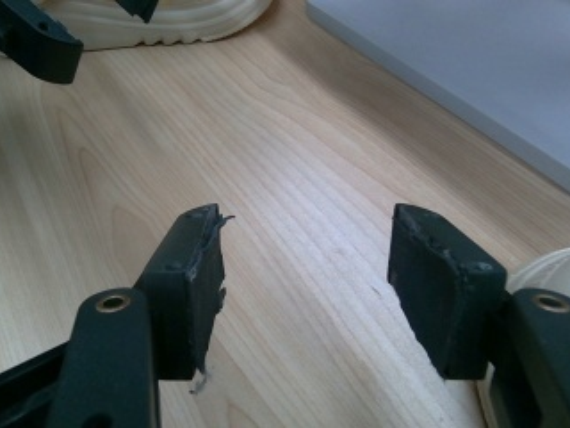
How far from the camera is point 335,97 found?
9.43 inches

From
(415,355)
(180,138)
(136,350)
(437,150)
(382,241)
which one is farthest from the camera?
(180,138)

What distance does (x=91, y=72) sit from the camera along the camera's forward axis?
28.9 cm

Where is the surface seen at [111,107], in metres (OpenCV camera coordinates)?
(-0.121, -0.074, 0.266)

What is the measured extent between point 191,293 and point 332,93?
198 mm

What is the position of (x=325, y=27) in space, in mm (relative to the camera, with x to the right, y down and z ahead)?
(28, -132, 274)

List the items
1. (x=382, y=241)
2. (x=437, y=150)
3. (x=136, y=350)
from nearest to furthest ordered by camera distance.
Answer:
(x=136, y=350) < (x=382, y=241) < (x=437, y=150)

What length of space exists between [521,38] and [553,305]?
220mm

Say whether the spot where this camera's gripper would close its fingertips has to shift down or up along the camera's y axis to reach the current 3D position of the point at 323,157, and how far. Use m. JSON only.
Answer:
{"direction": "up", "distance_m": 0.038}

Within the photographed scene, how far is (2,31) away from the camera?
12.6cm

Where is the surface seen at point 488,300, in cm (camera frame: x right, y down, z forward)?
(3.8, 1.6, 7.2)

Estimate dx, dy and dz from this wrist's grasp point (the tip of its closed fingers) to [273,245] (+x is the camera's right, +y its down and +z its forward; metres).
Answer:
(-0.012, 0.009, 0.084)

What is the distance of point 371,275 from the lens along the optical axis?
18.2cm

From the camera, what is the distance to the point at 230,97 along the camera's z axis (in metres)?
0.253

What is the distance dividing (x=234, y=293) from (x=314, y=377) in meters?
0.053

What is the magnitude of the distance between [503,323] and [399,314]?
104 mm

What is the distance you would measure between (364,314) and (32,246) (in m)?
0.188

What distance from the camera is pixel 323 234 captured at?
0.195m

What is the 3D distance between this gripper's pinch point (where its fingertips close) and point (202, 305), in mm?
43

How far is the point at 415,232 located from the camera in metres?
0.089

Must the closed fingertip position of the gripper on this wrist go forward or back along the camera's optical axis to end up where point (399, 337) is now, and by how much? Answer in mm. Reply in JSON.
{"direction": "forward", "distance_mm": 54}

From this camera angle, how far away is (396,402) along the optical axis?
0.155 meters

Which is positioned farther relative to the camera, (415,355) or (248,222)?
(248,222)

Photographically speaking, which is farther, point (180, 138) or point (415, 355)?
point (180, 138)

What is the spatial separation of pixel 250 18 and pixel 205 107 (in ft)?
0.266

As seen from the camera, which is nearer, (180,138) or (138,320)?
(138,320)

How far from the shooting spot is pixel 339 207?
0.202 m
